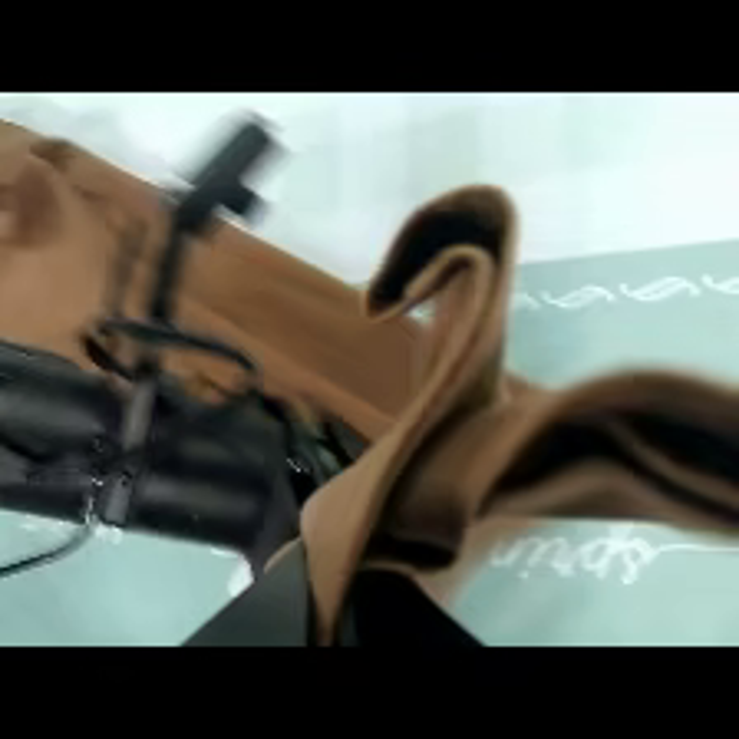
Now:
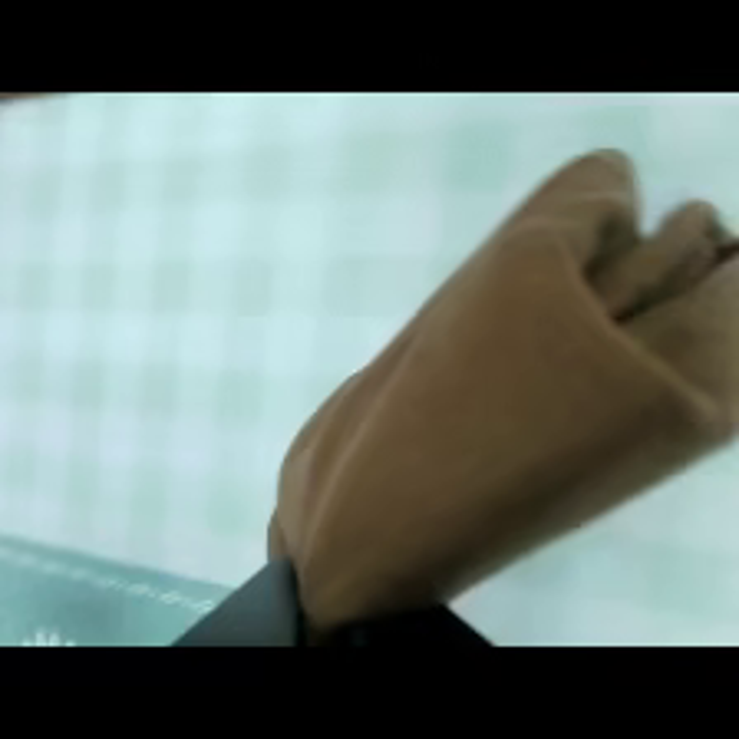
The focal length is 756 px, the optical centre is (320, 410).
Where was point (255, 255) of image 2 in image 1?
out of view
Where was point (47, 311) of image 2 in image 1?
out of view
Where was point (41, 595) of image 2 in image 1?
out of view
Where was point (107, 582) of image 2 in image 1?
out of view
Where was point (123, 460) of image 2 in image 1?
out of view
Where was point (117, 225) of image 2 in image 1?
out of view
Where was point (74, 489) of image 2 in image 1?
out of view
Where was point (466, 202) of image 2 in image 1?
out of view
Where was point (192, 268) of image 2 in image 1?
out of view
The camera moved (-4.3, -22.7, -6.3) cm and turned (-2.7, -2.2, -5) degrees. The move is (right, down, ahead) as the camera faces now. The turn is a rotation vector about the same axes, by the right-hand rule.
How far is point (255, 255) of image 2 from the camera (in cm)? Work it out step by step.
Match in image 1: out of view, so can't triangulate
Depth by eye: about 55.0 cm
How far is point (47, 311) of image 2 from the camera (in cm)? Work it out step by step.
Match in image 1: out of view, so can't triangulate
Depth by eye: about 66.4 cm
